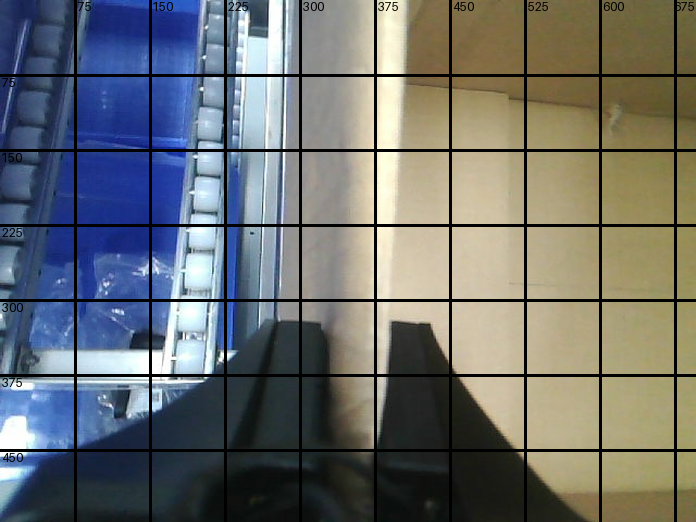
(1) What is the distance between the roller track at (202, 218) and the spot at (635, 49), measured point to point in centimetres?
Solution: They're about 35.2 cm apart.
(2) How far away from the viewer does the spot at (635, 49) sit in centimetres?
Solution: I'd say 30.3 cm.
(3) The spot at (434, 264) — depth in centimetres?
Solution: 33.4 cm.
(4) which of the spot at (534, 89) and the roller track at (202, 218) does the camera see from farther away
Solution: It's the roller track at (202, 218).
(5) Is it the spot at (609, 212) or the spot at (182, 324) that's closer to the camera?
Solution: The spot at (609, 212), I think.
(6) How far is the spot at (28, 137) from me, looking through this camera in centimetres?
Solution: It's about 48.3 cm away.
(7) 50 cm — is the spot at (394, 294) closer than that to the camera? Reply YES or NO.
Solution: YES
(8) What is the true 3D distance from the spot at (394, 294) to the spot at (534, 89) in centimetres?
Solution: Somewhere around 16.0 cm.
